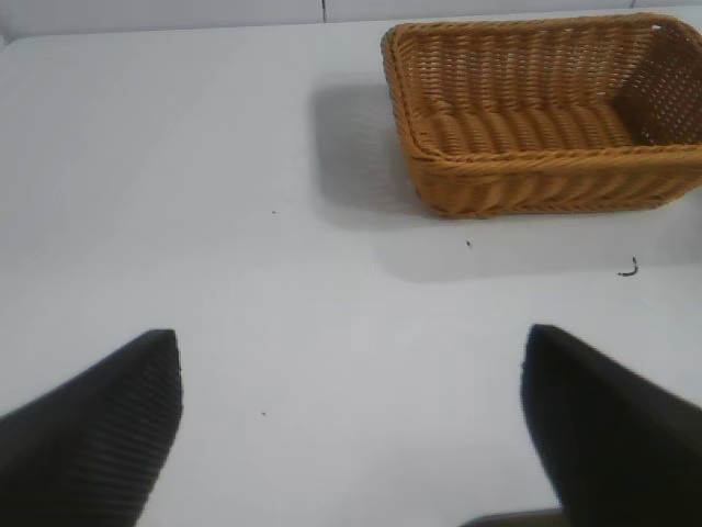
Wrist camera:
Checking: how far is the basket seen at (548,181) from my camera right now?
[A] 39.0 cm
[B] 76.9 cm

[A] 39.0 cm

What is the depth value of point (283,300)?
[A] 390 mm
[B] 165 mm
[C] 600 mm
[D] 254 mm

[A] 390 mm

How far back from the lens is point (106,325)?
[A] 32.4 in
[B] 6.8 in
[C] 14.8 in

[C] 14.8 in

